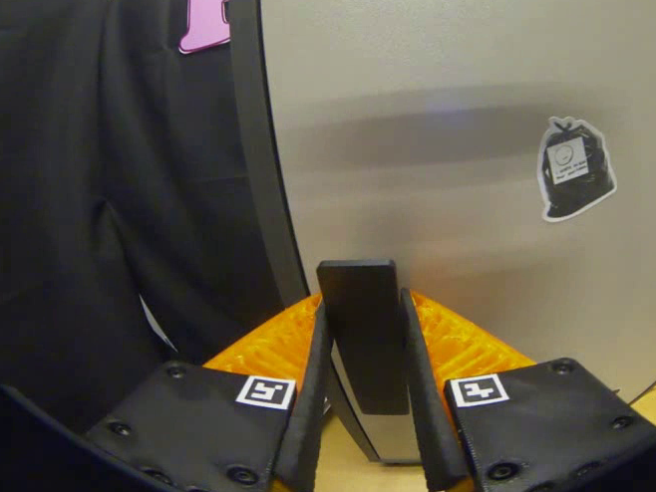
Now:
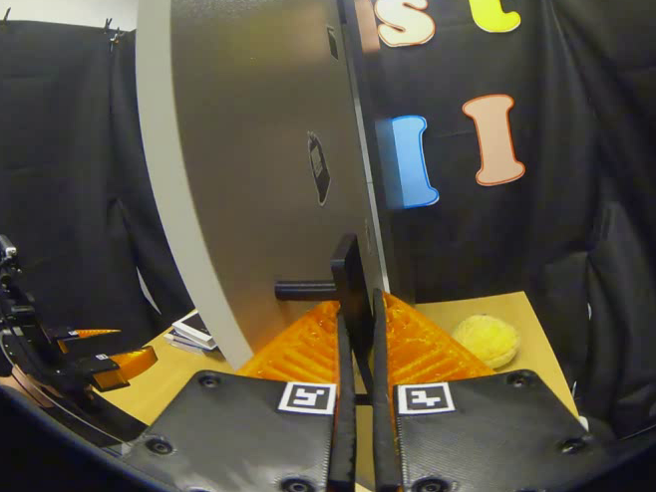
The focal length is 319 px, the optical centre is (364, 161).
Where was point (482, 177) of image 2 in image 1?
hidden
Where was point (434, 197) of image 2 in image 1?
hidden
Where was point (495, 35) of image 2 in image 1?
hidden
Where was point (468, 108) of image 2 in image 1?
hidden
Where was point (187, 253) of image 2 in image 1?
moved
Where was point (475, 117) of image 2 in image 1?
hidden
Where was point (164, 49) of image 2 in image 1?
moved
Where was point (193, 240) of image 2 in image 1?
moved
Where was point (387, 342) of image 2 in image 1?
on the gripper
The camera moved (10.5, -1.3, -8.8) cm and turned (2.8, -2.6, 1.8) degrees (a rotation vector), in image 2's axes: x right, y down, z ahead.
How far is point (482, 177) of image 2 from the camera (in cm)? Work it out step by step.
Same point in image 1: hidden, so can't triangulate
Estimated depth ≈ 91.3 cm
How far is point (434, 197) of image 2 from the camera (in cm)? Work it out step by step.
Same point in image 1: hidden, so can't triangulate
Estimated depth ≈ 90.6 cm
